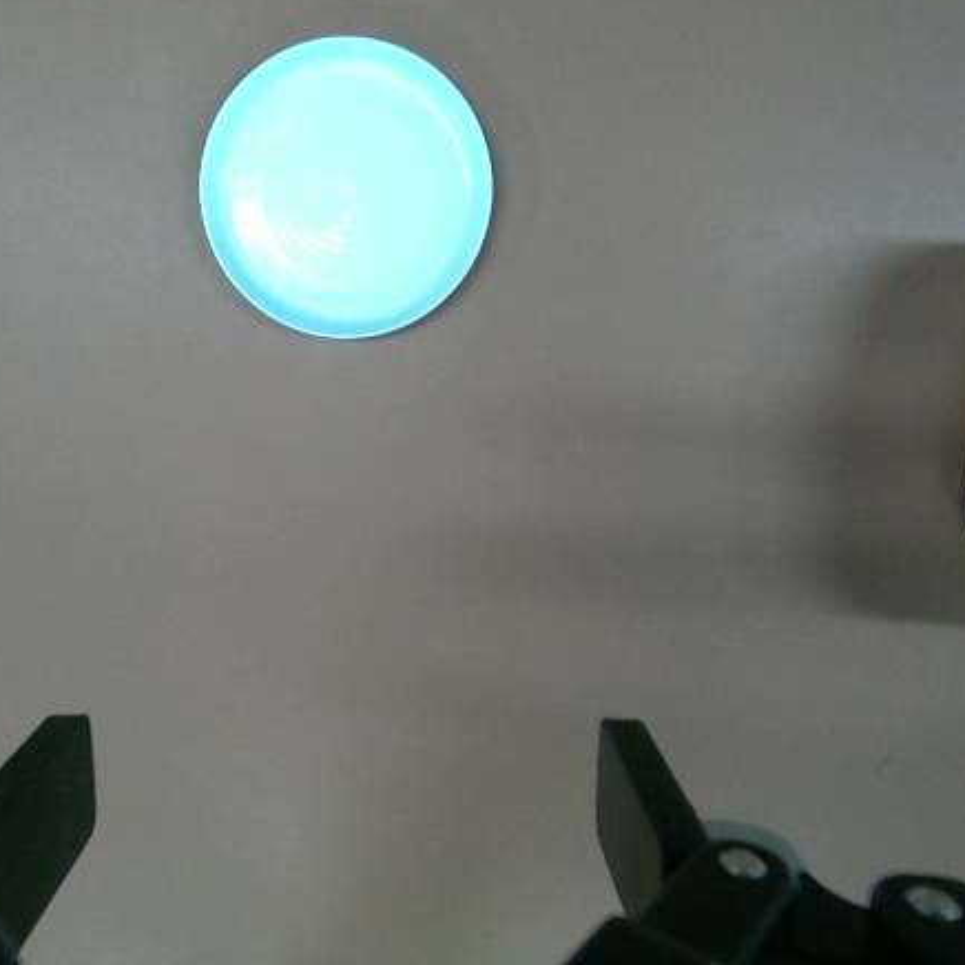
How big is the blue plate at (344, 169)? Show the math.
Real span ≈ 18.5 cm
Opposite edges: (346, 38), (346, 337)
Apparent span = 337 - 38 = 299 px
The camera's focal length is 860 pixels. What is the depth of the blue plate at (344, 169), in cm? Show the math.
Depth = focal length × real span / apparent span = 860 × 18.5 / 299 = 53.2 cm
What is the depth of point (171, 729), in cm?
62.2
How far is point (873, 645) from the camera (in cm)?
59.6
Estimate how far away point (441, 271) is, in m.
0.556
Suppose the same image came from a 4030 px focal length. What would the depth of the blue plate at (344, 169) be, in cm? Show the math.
Depth = focal length × real span / apparent span = 4030 × 18.5 / 299 = 249.3 cm
